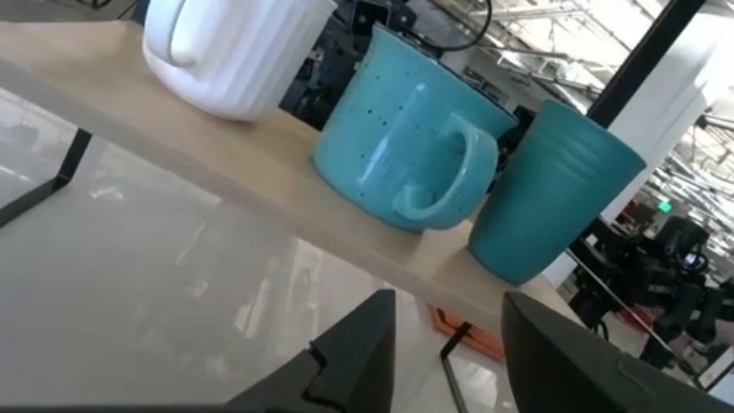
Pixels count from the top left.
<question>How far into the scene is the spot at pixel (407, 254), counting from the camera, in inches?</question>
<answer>11.4 in.</answer>
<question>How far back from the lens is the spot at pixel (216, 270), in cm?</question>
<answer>43.6 cm.</answer>
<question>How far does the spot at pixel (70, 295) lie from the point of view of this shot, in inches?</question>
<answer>12.7 in.</answer>
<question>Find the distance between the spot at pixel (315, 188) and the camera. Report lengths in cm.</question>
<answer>29.7 cm.</answer>
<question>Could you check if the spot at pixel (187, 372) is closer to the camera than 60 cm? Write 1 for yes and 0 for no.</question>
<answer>1</answer>
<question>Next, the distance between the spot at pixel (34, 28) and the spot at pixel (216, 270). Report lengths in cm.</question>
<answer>23.2 cm.</answer>
